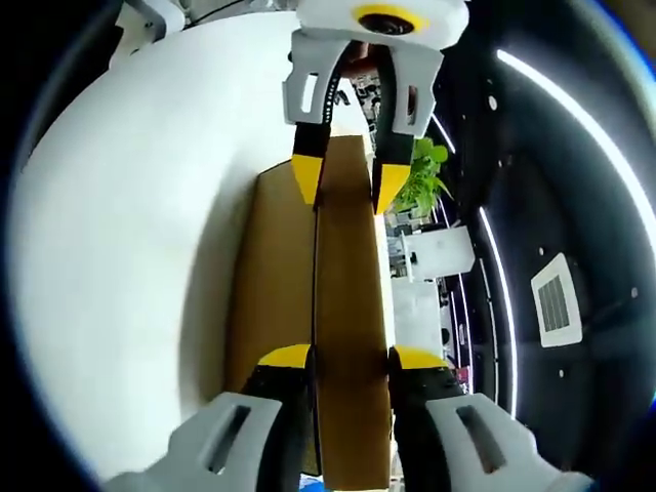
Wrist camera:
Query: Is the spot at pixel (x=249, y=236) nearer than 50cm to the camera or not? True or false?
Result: true
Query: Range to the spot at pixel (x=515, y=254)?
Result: approx. 283.9cm
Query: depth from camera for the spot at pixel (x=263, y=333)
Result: approx. 14.0cm
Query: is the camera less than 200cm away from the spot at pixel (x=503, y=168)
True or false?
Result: false
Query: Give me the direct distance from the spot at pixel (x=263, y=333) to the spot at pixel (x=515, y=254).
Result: approx. 404.0cm
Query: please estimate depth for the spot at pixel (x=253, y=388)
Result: approx. 6.5cm
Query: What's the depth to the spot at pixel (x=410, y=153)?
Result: approx. 14.8cm
